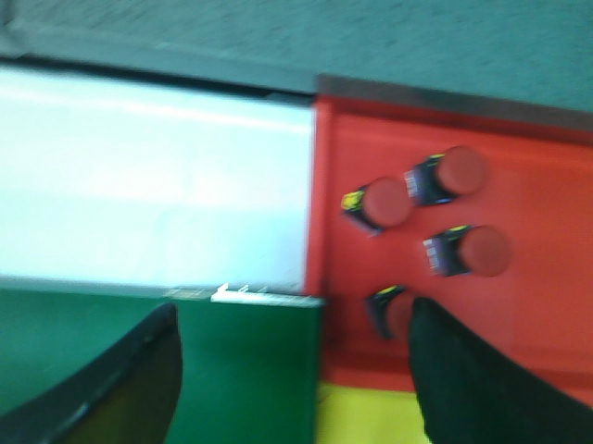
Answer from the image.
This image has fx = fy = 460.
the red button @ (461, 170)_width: 0.036 meters
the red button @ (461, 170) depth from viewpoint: 0.341 meters
